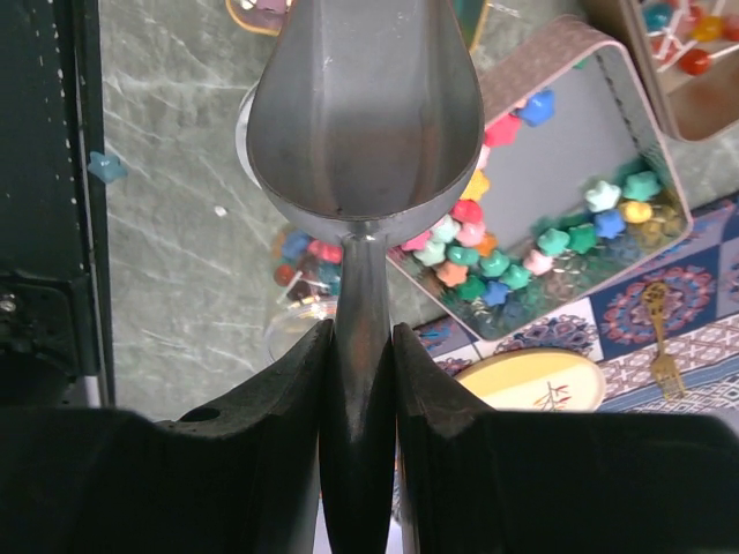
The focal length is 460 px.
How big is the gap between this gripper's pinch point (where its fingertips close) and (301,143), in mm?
70

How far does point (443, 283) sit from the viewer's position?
36.5 cm

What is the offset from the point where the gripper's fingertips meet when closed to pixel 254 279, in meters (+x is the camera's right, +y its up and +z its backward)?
(-0.093, 0.015, -0.212)

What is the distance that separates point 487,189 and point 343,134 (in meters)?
0.18

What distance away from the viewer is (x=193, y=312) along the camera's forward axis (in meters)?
0.38

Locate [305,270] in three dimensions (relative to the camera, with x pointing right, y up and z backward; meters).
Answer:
(-0.048, 0.003, -0.300)

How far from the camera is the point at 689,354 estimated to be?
0.51 metres

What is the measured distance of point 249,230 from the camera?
33.0 centimetres

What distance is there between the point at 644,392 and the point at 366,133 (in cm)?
54.3

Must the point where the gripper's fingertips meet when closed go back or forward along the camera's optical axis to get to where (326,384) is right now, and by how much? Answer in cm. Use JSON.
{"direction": "back", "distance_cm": 2.9}

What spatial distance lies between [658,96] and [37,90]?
1.116 feet

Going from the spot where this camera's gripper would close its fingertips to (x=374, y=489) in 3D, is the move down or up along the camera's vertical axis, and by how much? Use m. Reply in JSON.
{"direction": "down", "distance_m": 0.030}

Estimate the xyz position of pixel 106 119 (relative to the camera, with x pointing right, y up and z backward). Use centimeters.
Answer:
(-16.1, 9.2, -26.6)

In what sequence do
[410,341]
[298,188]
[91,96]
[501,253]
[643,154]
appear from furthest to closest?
1. [501,253]
2. [643,154]
3. [91,96]
4. [298,188]
5. [410,341]

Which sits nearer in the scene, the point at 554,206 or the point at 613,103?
the point at 613,103

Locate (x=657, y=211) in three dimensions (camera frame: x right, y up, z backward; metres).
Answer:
(0.207, 0.047, -0.335)

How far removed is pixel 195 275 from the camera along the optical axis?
352mm

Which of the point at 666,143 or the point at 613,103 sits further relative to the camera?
the point at 666,143

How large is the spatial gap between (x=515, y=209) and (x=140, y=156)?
0.855 ft

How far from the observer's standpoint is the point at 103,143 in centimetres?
27.5

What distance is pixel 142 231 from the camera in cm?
31.9

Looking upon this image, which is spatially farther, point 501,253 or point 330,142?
point 501,253

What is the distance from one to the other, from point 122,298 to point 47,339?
0.243 ft

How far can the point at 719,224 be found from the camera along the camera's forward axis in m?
0.37

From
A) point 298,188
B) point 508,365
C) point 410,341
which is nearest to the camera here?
point 410,341

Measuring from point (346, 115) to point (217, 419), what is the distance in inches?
5.06

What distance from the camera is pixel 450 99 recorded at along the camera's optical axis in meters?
0.16
